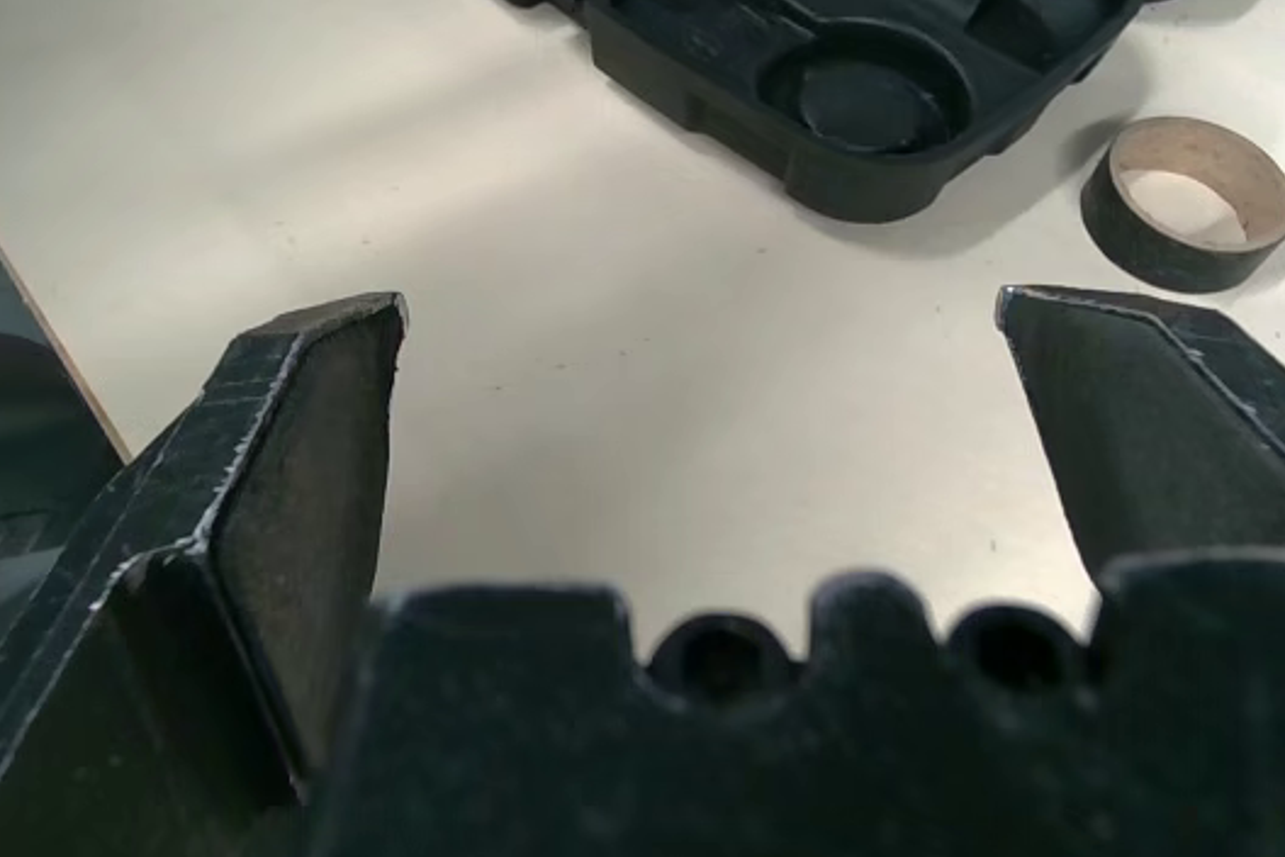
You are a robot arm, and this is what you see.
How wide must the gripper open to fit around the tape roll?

47 millimeters

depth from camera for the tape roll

273 millimeters

